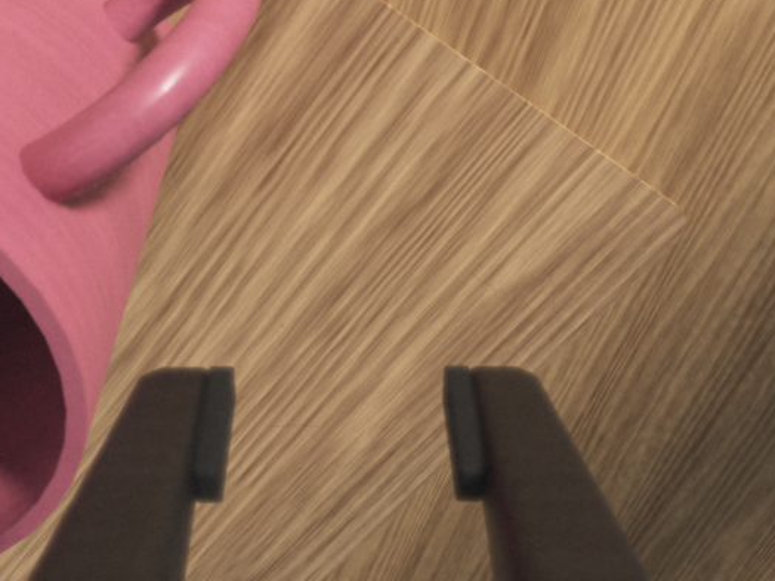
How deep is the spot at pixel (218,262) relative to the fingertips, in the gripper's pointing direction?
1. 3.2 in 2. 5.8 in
2.

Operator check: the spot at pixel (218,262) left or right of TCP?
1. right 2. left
2.

